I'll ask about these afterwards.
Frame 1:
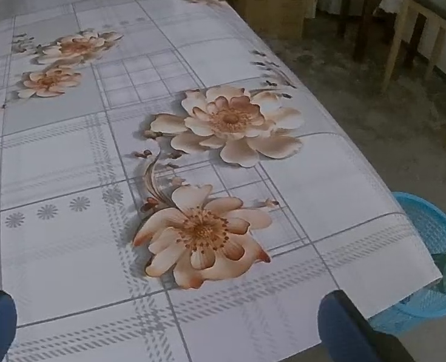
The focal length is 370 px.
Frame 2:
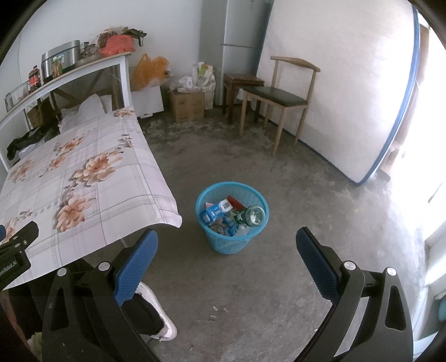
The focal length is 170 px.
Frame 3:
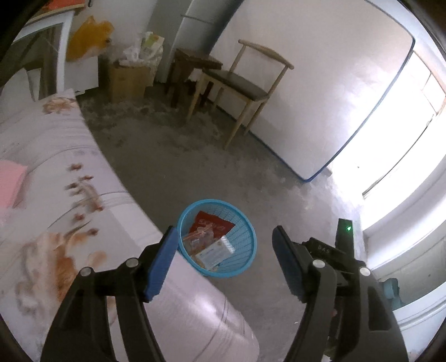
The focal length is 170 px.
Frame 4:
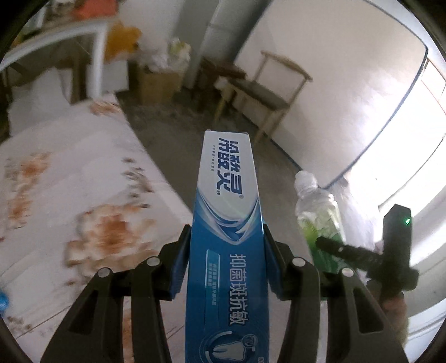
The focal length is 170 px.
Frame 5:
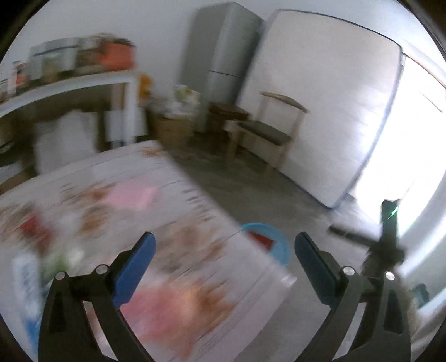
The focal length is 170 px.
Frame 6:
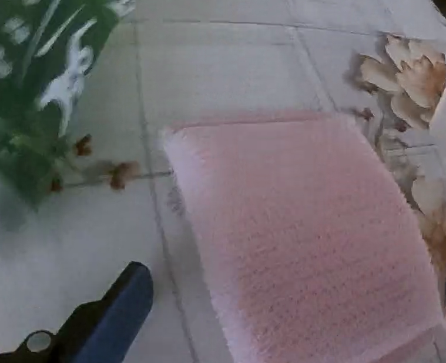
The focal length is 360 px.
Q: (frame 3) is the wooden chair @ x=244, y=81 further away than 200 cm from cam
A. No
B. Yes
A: A
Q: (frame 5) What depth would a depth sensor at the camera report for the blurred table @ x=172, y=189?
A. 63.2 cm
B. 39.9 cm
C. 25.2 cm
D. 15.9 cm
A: B
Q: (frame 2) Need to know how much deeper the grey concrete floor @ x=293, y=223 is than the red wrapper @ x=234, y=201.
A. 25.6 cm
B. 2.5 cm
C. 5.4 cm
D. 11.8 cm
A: D
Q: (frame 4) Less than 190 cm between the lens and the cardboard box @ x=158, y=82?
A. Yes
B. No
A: A
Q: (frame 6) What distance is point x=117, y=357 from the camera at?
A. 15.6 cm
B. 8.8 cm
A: B
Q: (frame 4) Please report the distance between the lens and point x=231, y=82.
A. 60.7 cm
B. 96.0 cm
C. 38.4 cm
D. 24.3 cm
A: B
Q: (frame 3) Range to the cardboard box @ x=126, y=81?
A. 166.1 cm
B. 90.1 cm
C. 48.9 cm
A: B
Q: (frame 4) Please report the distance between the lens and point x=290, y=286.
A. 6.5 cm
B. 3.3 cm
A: A
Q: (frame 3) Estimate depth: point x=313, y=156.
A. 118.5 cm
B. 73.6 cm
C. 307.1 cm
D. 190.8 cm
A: A
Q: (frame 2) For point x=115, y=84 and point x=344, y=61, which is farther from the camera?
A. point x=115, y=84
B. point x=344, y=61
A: A
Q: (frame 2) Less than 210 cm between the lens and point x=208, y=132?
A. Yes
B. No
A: A
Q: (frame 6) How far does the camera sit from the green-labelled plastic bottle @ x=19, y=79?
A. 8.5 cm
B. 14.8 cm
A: A
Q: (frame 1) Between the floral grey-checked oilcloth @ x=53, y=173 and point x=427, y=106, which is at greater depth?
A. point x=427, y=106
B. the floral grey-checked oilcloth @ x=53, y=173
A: A
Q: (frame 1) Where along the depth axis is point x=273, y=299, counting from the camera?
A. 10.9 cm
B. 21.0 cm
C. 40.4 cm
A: B
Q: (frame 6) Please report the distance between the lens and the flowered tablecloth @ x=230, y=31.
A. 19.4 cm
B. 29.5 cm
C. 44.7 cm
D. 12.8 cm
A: A
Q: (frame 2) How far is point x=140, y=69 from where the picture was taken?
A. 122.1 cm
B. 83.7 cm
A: A
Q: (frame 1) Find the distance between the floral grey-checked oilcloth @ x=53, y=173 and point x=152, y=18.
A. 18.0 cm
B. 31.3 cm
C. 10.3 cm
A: B
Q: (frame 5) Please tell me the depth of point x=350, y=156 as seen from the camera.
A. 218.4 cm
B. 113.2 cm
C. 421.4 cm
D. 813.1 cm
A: B
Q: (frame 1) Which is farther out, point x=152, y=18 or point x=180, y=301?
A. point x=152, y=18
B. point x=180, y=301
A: A
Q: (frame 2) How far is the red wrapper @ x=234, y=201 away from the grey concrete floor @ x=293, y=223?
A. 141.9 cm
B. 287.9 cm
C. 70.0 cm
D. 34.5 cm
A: D
